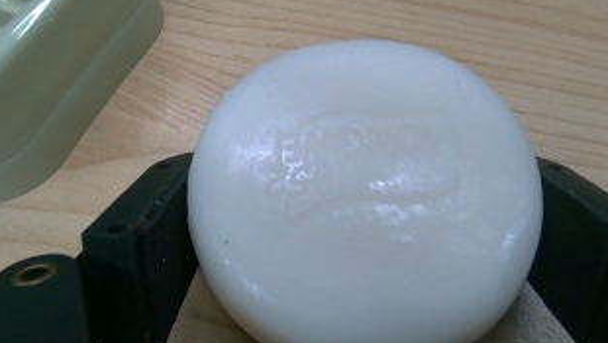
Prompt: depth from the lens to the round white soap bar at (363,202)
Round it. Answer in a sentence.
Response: From where the picture was taken, the round white soap bar at (363,202) is about 3 in away.

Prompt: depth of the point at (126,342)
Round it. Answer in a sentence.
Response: From where the picture was taken, the point at (126,342) is about 3 in away.

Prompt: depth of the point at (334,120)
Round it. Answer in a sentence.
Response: From where the picture was taken, the point at (334,120) is about 3 in away.

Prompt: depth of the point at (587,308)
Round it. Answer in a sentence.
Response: From where the picture was taken, the point at (587,308) is about 3 in away.

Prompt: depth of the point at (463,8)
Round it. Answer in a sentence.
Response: From where the picture was taken, the point at (463,8) is about 5 in away.

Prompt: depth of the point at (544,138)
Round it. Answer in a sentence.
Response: From where the picture was taken, the point at (544,138) is about 5 in away.

